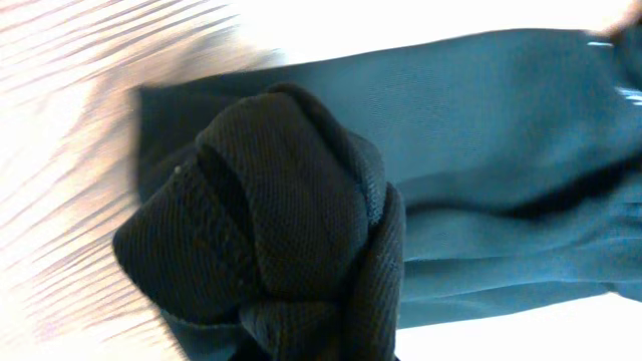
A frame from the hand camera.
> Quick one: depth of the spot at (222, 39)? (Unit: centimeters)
14.9 centimeters
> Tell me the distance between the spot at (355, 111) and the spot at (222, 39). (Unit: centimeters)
7.2 centimeters
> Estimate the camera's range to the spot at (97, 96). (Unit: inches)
6.0 inches
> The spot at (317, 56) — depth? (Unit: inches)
6.2 inches
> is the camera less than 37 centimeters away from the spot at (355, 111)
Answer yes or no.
yes
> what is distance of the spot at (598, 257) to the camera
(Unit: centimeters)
20.2 centimeters
